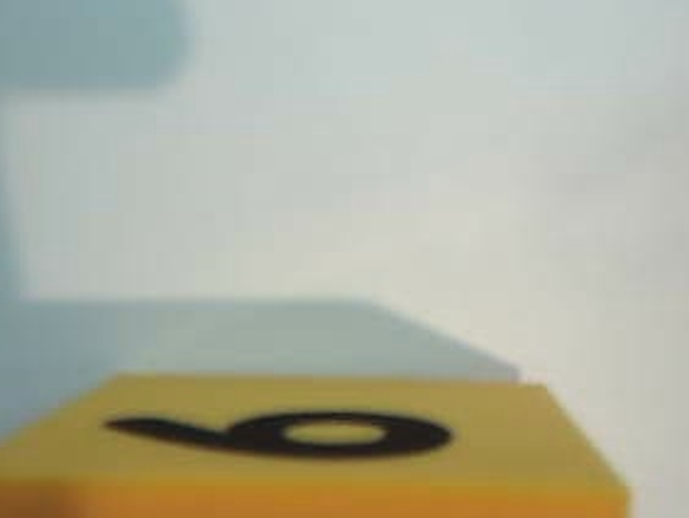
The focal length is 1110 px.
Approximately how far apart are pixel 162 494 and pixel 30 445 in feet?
0.06

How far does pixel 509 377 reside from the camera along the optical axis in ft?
0.44

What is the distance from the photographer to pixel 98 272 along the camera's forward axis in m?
0.13

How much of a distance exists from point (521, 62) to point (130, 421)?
6.4 cm

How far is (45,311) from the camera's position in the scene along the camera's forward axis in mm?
129

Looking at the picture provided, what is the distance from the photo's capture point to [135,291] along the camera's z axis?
0.427ft

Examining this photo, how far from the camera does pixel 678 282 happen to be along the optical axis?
13.4 cm

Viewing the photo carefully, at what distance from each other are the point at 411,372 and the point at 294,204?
25 mm

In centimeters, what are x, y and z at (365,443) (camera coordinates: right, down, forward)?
(0.2, 1.5, 9.3)

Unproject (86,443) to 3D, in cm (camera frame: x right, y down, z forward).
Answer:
(-2.1, 1.5, 9.1)

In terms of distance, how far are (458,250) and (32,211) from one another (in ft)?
0.16

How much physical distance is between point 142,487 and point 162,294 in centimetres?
5.4

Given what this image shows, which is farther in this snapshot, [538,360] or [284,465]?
[538,360]

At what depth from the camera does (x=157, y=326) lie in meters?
0.13

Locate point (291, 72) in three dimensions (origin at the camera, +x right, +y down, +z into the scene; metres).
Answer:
(-0.006, -0.022, 0.130)

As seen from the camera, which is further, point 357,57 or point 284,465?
point 357,57

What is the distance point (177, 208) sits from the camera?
13.0cm

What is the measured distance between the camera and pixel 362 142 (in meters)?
0.13

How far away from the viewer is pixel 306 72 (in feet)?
0.43

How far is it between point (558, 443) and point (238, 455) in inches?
1.10
